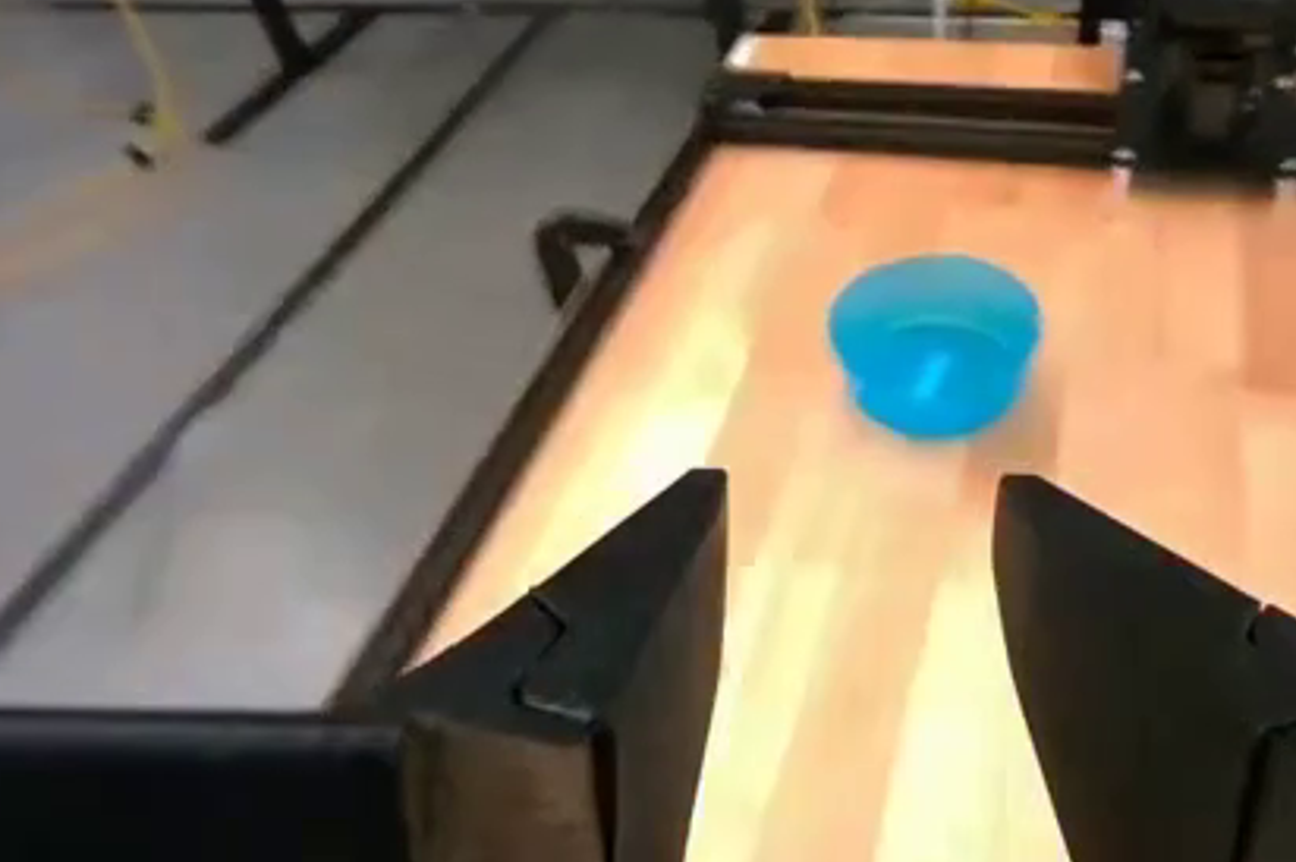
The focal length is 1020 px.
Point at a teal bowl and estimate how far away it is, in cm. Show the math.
Pixel: (935, 344)
Edge pixels: (835, 349), (1036, 349)
Size in pixels = 1036 − 835 = 201 px
Actual size ≈ 10.9 cm
Distance from the camera = focal length × actual size / size in pixels = 1020 × 10.9 / 201 = 55.3 cm
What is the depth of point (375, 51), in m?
2.932
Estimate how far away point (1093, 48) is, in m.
0.809
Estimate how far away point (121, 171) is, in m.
2.610
